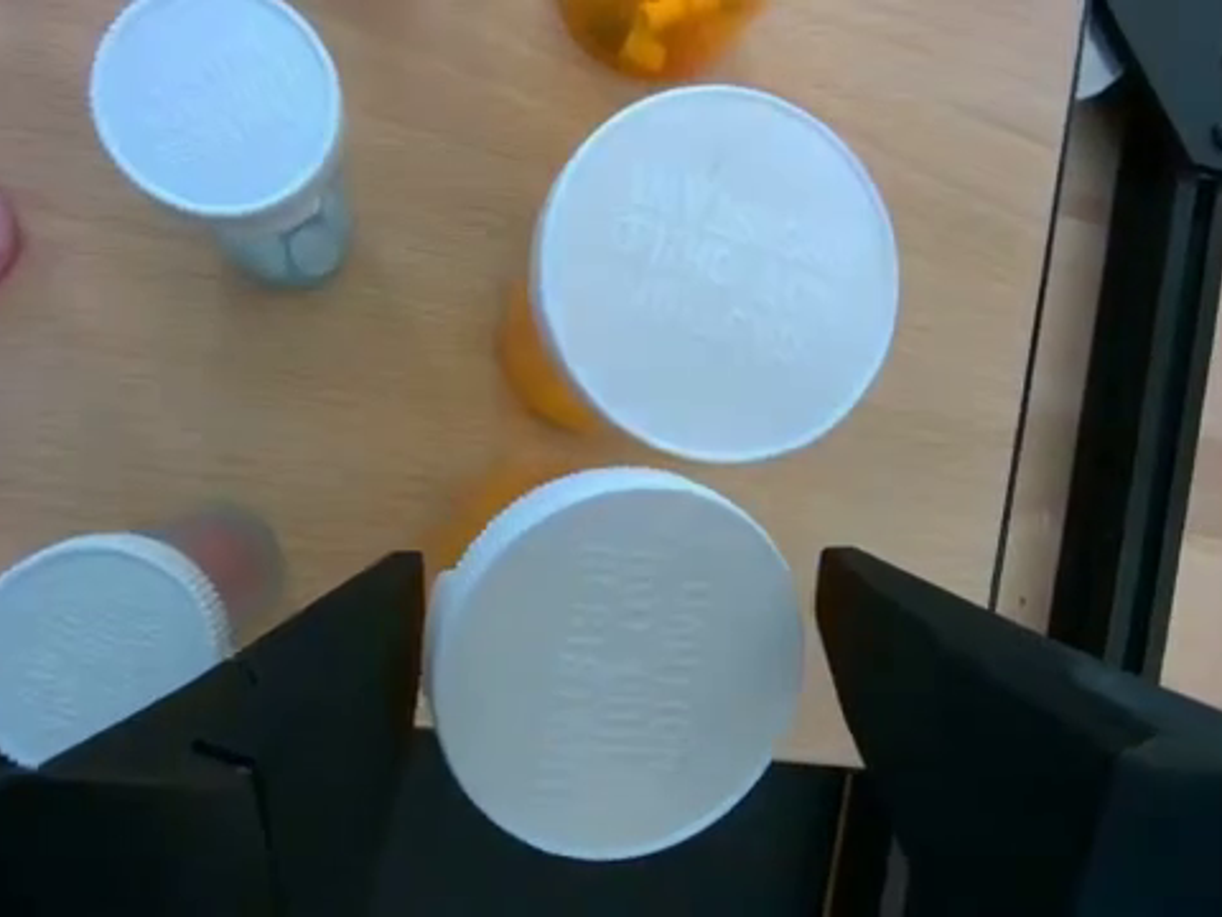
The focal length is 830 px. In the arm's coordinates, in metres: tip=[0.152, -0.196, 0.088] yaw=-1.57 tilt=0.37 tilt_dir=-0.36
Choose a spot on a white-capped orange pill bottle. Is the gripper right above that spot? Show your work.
White-capped orange pill bottle: pixel (619, 668)
Going straight down, the gripper lands at: (645, 599)
Error right in the image: about -0.006 m
Error up in the image: about -0.005 m
Image right, in the arm's axes = (cos(yaw), sin(yaw)) = (cos(-1.57), sin(-1.57)) = (0.001, -1.000)
Image up, in the arm's axes = (-sin(yaw), cos(yaw)) = (1.000, 0.001)
Move = error right * image right + error up * image up = -0.006 * (0.001, -1.000) + (-0.005) * (1.000, 0.001) = (-0.005, 0.006) m
Goal = tip + move = (0.152, -0.196) + (-0.005, 0.006) = (0.147, -0.190) m
Length of the move = sqrt((-0.005)^2 + 0.006^2) = 0.008 m
Lined up (within 0.02 m)? 0.008 < 0.02, so yes
